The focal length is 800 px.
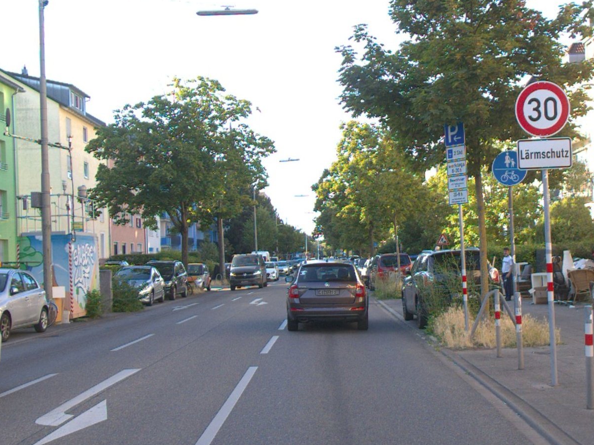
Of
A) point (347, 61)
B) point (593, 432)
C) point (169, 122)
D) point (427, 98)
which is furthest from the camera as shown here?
point (169, 122)

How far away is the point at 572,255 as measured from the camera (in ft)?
78.0

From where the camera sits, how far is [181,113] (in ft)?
130

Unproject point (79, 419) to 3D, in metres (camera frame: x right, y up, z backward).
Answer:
(-2.03, -1.77, -7.57)

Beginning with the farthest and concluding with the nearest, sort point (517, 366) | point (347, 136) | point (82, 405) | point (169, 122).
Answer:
point (347, 136) → point (169, 122) → point (517, 366) → point (82, 405)

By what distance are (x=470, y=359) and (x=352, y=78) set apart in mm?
5256

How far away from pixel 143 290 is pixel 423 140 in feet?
52.8

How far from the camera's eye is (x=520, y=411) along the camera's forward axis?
7.50 metres

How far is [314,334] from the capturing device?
1619 centimetres

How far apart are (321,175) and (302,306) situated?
38.1 meters

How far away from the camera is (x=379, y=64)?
14115 millimetres

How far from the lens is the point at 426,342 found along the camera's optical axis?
46.6 ft

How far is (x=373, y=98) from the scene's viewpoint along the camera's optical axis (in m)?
14.5

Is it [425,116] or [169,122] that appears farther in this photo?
[169,122]

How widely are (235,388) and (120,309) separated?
1948 cm

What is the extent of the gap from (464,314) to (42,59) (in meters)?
14.0

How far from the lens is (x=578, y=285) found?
2080 centimetres

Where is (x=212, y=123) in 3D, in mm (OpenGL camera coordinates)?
(-4371, 4936, -42359)

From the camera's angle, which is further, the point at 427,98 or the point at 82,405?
the point at 427,98

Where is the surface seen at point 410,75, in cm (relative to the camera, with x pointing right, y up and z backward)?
(196, 242, -1380)

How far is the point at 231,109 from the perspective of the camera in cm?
4281

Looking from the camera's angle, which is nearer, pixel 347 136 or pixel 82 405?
pixel 82 405

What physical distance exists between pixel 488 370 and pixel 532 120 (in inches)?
123
